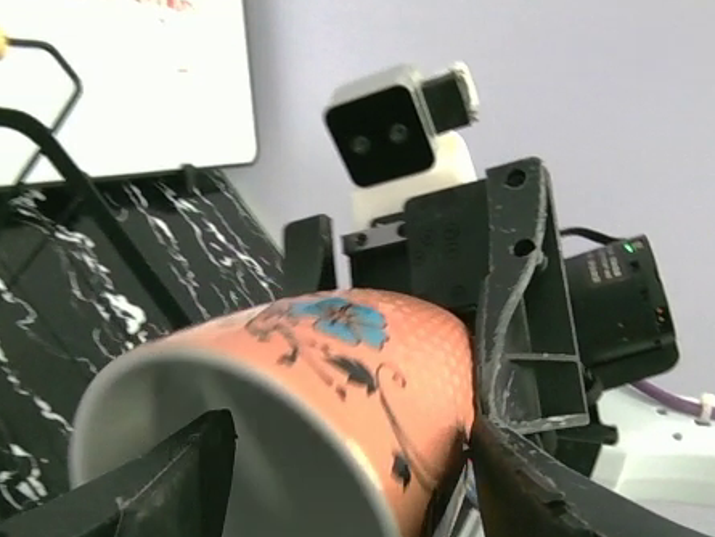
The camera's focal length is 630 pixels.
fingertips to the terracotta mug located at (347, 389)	1.3 inches
